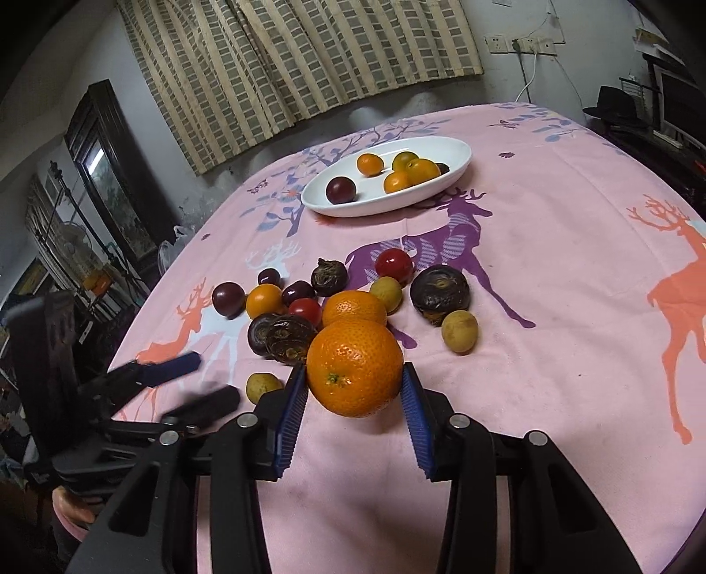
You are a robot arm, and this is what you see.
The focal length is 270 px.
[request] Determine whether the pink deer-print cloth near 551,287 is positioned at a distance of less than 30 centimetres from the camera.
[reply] Yes.
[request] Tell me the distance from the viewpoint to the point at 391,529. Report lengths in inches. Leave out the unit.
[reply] 4.0
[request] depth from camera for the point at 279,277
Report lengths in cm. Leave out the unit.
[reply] 28.2
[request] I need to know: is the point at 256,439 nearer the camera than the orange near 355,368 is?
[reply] Yes.
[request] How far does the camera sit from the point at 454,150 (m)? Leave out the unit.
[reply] 0.343
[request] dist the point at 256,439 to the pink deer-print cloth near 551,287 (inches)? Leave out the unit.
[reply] 8.0
